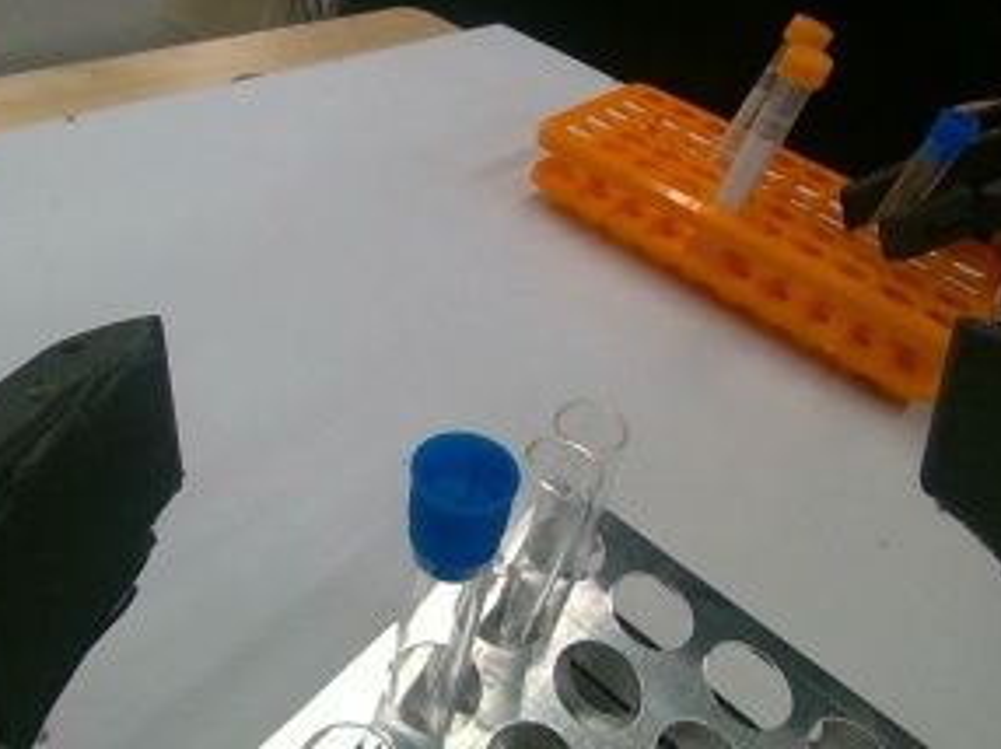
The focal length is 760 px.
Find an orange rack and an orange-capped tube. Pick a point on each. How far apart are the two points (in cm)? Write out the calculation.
Orange rack: at (869, 309), depth: about 34.4 cm
Orange-capped tube: at (806, 64), depth: about 32.6 cm
Gap across the image: about 11.1 cm
Depth gap = 34.4 - 32.6 = 1.8 cm
Straight-line distance = sqrt(gap across the image^2 + depth gap^2) = sqrt(11.1^2 + 1.8^2) = 11.2 cm
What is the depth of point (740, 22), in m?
1.110
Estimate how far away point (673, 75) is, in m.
1.215
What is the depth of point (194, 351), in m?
0.301
